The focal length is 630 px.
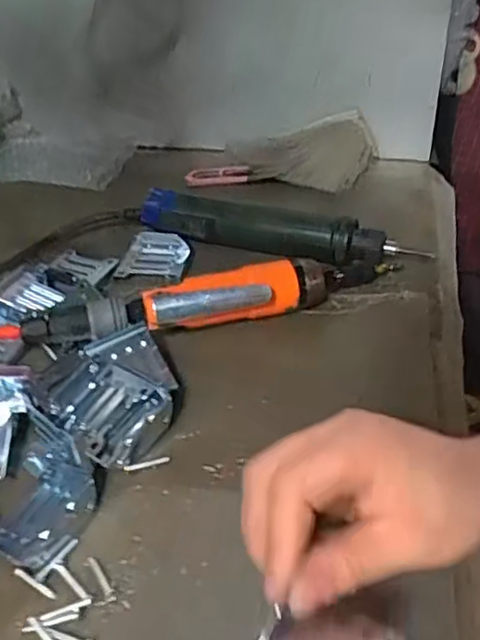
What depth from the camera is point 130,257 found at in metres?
0.56

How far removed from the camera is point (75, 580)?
0.34 m

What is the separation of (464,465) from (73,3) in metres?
0.58

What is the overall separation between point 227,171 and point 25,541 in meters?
0.42

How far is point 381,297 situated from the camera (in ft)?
1.62

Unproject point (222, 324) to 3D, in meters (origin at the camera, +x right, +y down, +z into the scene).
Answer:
(-0.013, 0.003, 0.478)

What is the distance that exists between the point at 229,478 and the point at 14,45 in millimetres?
538

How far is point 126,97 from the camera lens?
2.271 ft

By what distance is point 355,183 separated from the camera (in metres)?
0.64

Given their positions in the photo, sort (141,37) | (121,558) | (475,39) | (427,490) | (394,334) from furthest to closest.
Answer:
(475,39) > (141,37) > (394,334) > (121,558) > (427,490)

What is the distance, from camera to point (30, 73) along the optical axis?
0.69 metres

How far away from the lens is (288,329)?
0.49 meters

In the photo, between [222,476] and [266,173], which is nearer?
[222,476]

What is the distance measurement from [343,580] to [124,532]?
16.7 centimetres

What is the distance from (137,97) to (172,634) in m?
0.55

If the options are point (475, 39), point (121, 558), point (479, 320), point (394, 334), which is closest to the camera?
point (121, 558)

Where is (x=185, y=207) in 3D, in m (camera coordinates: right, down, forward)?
(-0.049, -0.101, 0.560)

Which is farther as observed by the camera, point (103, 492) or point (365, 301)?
point (365, 301)

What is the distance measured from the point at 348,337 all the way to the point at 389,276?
71mm

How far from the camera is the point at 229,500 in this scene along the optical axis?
37.2cm

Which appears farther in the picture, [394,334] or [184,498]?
[394,334]

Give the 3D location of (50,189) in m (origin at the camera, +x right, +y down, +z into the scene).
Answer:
(-0.194, -0.135, 0.652)

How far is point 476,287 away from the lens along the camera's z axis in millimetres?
1067
